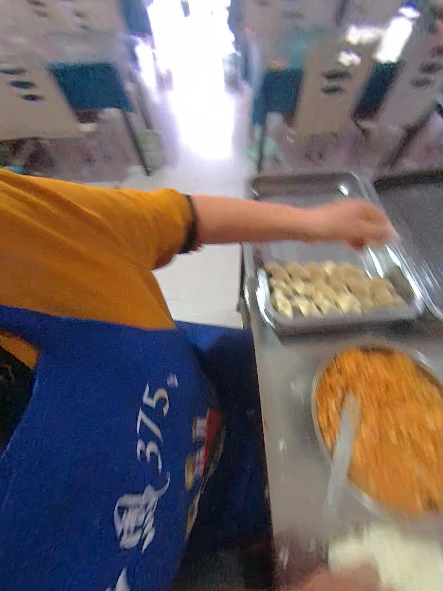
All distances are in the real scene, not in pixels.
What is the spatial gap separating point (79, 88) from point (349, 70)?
5.365 ft

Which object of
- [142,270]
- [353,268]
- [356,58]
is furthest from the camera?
[356,58]

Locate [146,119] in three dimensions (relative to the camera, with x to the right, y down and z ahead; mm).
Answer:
(-116, -276, 310)

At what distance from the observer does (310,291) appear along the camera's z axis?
388 millimetres

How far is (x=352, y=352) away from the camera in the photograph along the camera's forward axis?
0.355 meters

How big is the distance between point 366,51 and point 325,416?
183.1cm

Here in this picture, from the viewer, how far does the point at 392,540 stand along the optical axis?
0.324 m

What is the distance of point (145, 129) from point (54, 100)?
0.130 m

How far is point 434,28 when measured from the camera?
1.158 meters

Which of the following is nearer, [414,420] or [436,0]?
[414,420]

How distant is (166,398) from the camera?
238mm

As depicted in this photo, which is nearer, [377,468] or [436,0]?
[377,468]

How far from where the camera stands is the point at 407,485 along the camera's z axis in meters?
0.284

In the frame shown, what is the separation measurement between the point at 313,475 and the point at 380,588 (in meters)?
0.135

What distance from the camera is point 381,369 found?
0.349 meters

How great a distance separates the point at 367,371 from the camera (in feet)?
1.136

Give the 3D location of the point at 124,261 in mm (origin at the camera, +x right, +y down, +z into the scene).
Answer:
(-114, -43, 246)

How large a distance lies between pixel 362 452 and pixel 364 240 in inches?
12.02

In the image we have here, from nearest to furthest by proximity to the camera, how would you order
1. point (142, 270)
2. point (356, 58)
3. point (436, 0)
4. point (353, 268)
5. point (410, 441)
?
point (142, 270) → point (410, 441) → point (353, 268) → point (356, 58) → point (436, 0)

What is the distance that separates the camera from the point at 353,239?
0.992ft

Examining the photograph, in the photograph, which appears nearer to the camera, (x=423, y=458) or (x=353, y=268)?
(x=423, y=458)

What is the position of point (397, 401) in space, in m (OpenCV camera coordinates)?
(0.280, 0.165, 0.327)

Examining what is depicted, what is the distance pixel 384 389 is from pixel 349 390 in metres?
0.064
